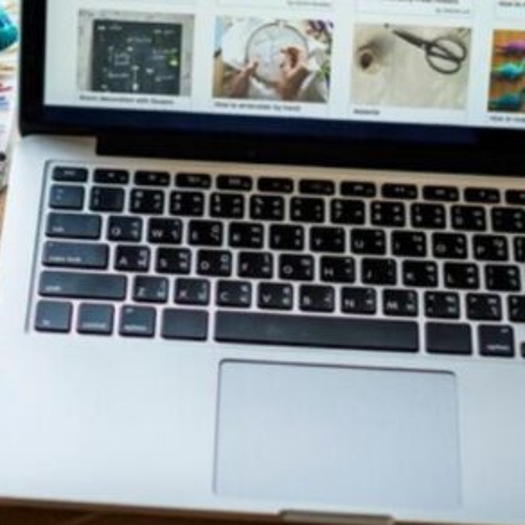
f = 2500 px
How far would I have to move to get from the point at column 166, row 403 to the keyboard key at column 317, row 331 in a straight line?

Going straight from the point at column 166, row 403 to the keyboard key at column 317, row 331 covers 77 mm.

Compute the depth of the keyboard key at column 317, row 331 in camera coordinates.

The distance from the camera to the keyboard key at column 317, row 331 is 1119 mm.

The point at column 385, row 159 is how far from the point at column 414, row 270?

The distance separating the point at column 414, row 270 and the point at column 385, row 159 is roughly 65 mm.

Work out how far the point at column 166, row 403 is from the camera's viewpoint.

From the viewpoint of this photo, the point at column 166, row 403 is 1101 mm away.

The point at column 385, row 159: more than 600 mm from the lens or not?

yep

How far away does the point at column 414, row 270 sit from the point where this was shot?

The distance from the camera to the point at column 414, row 270 comes out to 1138 mm.

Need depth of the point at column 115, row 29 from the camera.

Looking through the camera, the point at column 115, row 29 is about 1180 mm away.

